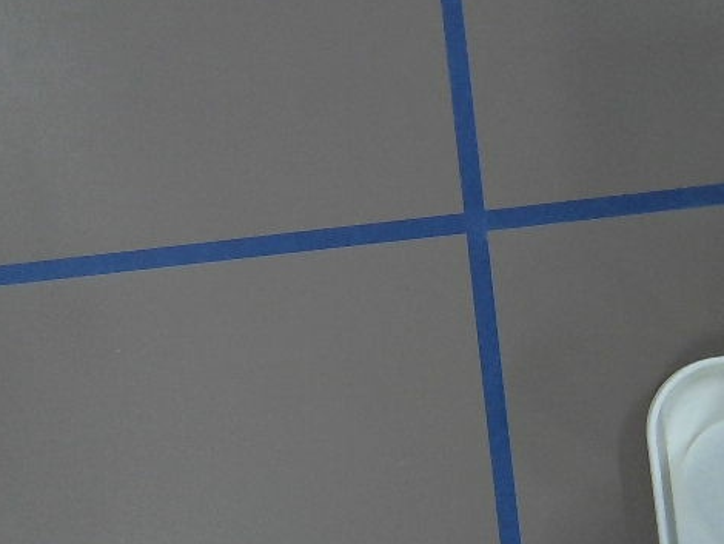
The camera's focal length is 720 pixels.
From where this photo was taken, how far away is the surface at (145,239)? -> around 35.2 cm
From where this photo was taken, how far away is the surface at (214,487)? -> around 34.6 cm
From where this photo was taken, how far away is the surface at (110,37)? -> around 35.6 cm
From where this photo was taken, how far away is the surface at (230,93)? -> around 35.3 cm
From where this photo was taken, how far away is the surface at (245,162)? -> around 35.2 cm
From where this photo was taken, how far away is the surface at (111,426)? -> around 34.9 cm
